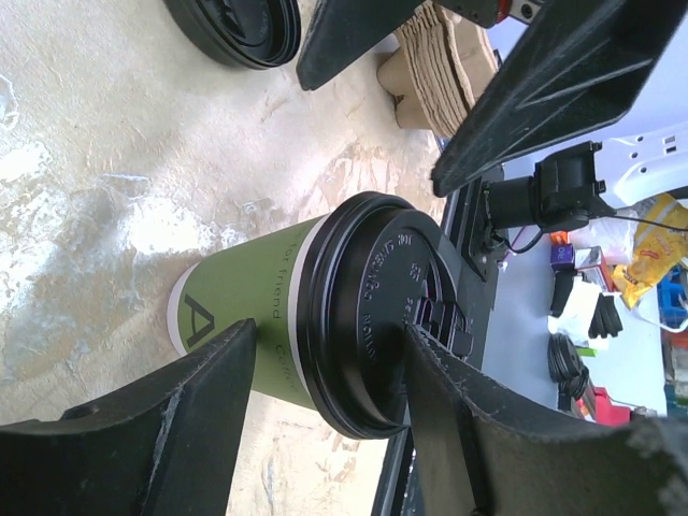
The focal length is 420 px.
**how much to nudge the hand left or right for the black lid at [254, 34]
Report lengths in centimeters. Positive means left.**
+4.9

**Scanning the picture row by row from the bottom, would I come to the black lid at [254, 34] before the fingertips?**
no

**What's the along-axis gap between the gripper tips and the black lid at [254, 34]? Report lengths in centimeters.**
18.8

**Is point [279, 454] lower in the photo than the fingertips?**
yes

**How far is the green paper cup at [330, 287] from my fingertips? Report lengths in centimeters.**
2.6

